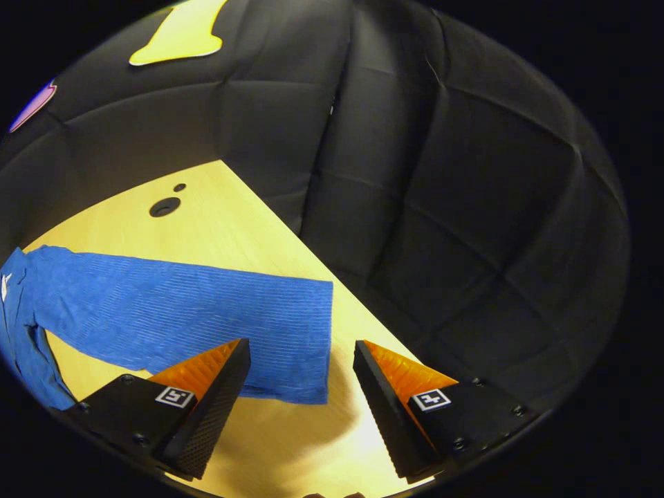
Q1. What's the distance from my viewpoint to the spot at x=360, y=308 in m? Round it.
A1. 0.20

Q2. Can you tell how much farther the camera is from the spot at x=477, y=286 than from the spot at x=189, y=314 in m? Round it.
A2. 0.28

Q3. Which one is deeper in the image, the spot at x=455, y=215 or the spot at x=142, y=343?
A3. spot at x=455, y=215

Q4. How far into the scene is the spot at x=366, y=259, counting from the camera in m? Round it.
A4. 0.66

